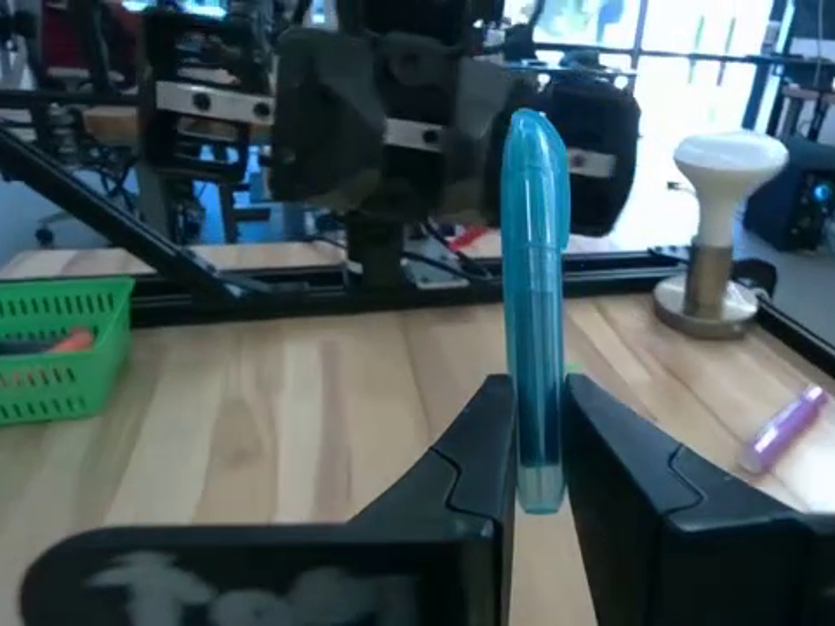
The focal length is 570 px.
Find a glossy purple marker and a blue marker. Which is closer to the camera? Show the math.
Glossy purple marker: at (785, 426), depth ≈ 39.6 cm
Blue marker: at (534, 166), depth ≈ 11.2 cm
Depths: 11.2 < 39.6
Closer to the camera: blue marker
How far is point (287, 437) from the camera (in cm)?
37.3
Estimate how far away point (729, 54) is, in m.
4.375
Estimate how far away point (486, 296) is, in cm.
56.0
